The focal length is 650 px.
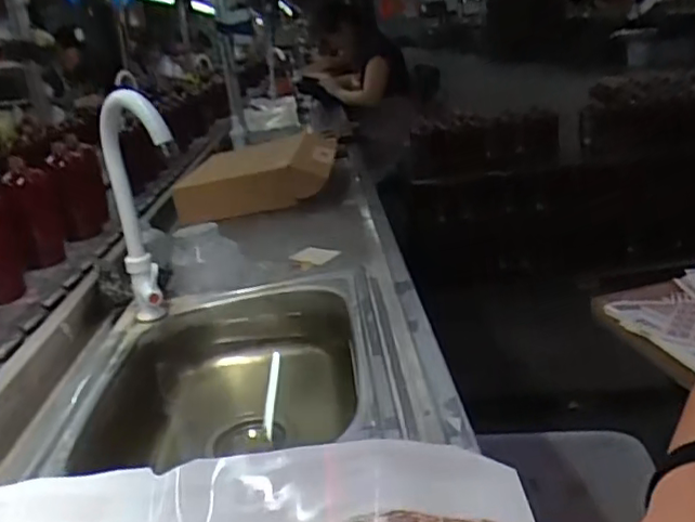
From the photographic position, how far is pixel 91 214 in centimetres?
127.3

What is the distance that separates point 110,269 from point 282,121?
6.094 ft

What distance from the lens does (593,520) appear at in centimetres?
122.2

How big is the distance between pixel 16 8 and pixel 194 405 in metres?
1.521

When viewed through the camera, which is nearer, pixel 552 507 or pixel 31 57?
pixel 552 507

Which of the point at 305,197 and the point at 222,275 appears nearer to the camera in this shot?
the point at 222,275

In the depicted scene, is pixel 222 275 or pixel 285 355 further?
pixel 222 275

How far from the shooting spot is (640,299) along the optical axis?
4.384 ft

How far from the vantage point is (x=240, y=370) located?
0.874 metres

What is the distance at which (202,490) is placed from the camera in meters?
0.511

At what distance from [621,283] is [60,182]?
2.020m

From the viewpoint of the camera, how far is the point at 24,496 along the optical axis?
0.533 metres

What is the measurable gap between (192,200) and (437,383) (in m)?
0.853

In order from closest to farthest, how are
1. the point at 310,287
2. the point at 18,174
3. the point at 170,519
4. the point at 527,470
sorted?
the point at 170,519, the point at 310,287, the point at 18,174, the point at 527,470

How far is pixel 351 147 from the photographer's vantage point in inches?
78.52

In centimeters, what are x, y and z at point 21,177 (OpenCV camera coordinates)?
(-53.3, -13.7, 106.5)

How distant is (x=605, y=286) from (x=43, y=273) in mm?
2006

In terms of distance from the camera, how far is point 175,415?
2.743ft

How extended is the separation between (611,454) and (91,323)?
0.946 metres

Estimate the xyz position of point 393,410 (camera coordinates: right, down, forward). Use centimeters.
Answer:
(4.2, 13.8, 60.1)

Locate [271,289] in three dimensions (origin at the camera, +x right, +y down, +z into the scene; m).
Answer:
(-0.112, 0.042, 0.960)

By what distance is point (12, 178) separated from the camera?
105.9 centimetres

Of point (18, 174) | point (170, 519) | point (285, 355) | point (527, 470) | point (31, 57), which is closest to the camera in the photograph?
point (170, 519)
